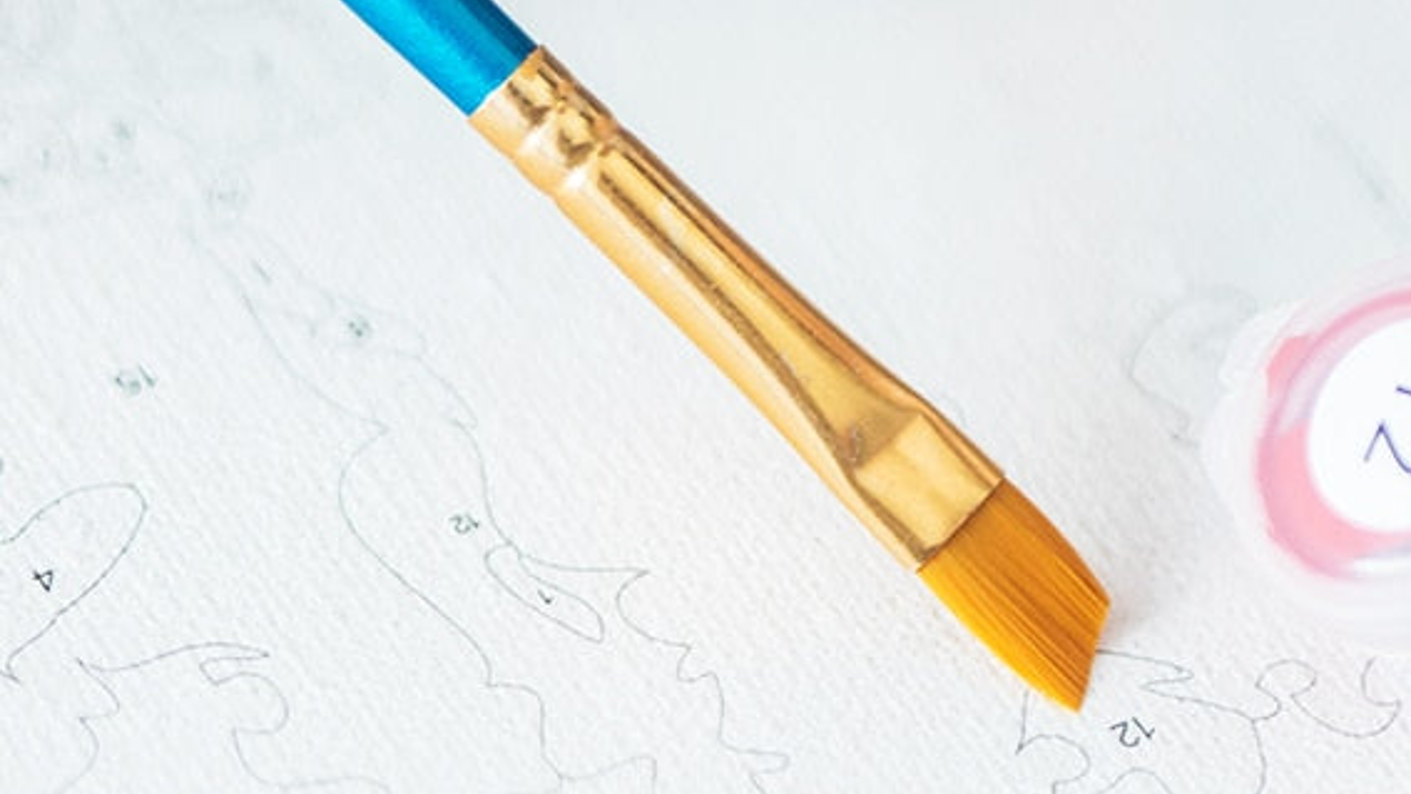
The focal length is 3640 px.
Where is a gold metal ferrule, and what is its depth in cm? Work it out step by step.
Position in the image: (740, 314)
Endpoints: (506, 85), (959, 523)
Apparent size = √((959 − 506)² + (523 − 85)²) = 630 px
True size ≈ 3.7 cm
Distance from the camera = focal length × true size / apparent size = 3640 × 3.7 / 630 = 21.4 cm
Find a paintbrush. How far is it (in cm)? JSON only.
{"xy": [613, 187], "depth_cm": 21.2}
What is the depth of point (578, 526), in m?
0.223
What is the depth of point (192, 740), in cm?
21.6
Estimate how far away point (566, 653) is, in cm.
21.9
